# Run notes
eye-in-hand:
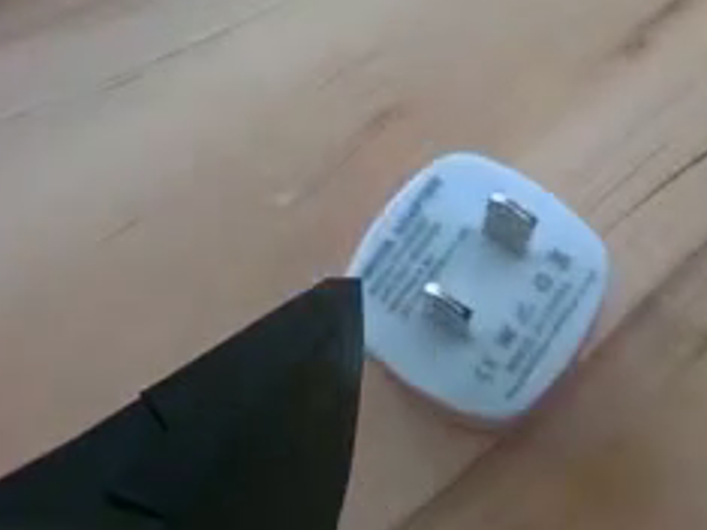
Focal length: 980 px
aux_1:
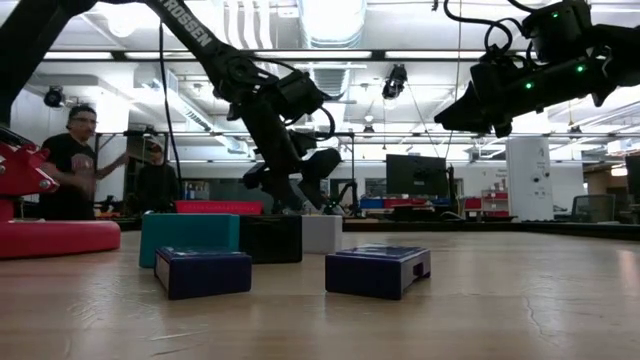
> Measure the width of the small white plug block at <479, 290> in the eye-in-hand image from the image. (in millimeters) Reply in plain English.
In reality, the small white plug block at <479, 290> in the eye-in-hand image is 30 mm wide.
